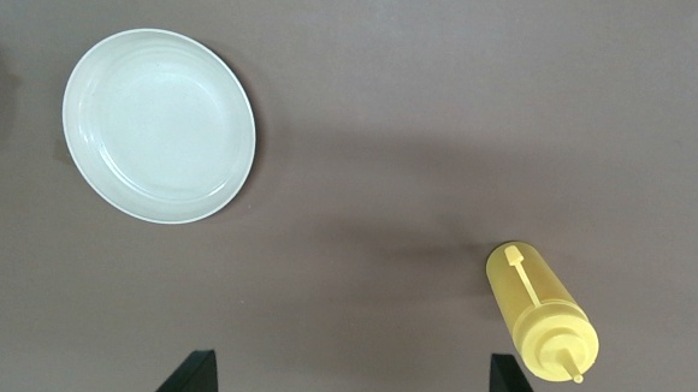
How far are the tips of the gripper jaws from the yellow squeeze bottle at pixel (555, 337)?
250 mm.
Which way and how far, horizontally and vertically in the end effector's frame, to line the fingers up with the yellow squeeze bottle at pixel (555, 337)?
Right 144 mm, then down 74 mm.
